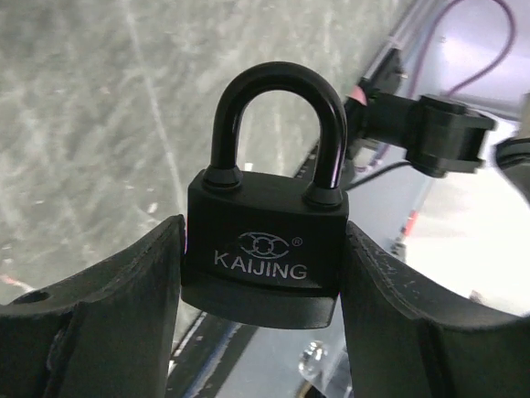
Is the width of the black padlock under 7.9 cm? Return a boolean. True
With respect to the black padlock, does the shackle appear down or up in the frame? up
